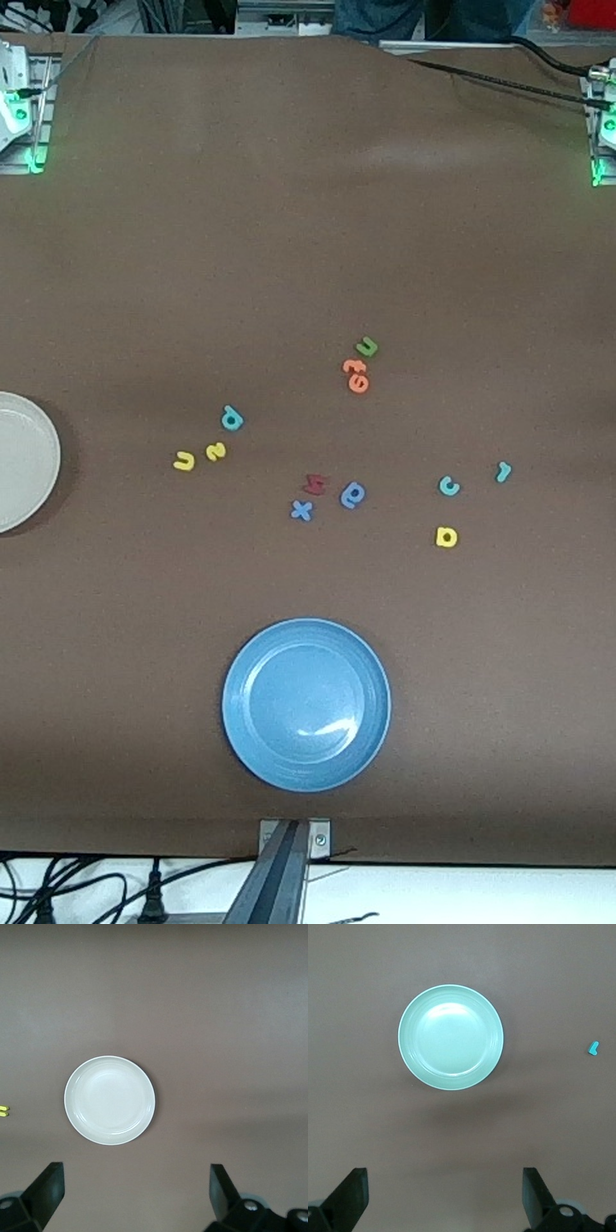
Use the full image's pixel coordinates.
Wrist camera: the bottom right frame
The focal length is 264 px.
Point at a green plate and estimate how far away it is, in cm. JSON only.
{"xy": [450, 1037], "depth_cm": 50.6}
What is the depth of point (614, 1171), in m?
0.572
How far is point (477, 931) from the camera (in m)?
0.472
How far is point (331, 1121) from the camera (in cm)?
55.6
